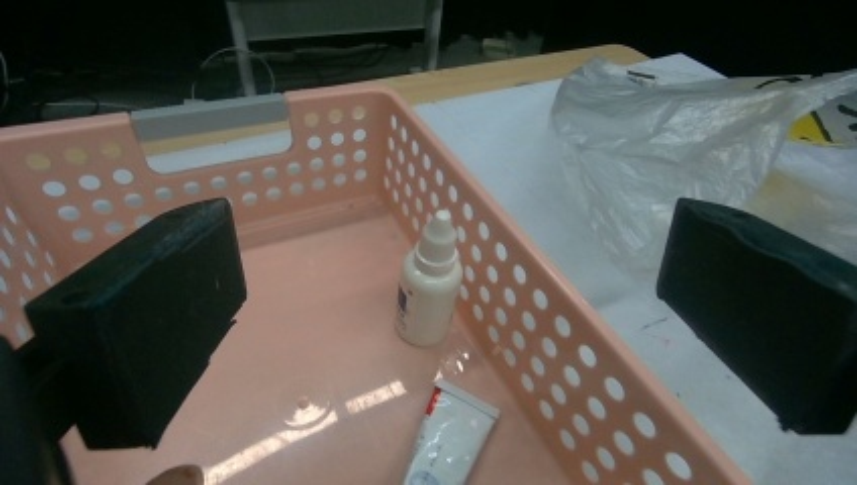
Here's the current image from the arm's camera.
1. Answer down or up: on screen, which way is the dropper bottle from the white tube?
up
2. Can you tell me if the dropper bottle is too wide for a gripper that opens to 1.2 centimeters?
yes
